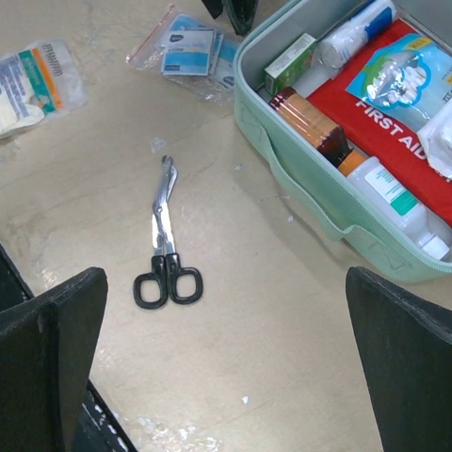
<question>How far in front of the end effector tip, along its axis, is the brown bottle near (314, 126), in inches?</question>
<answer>8.2 inches</answer>
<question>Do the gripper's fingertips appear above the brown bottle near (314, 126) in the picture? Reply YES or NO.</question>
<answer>NO</answer>
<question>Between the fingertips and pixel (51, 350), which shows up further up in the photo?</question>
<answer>the fingertips</answer>
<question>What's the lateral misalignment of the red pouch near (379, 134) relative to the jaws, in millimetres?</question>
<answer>right 139 millimetres</answer>
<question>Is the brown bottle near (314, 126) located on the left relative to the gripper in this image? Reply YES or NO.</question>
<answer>NO</answer>
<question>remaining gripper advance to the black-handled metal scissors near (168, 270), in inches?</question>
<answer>4.9 inches</answer>
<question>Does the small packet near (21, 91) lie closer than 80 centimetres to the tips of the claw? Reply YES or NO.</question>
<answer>YES</answer>
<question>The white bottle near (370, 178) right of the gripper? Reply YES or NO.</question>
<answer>YES</answer>
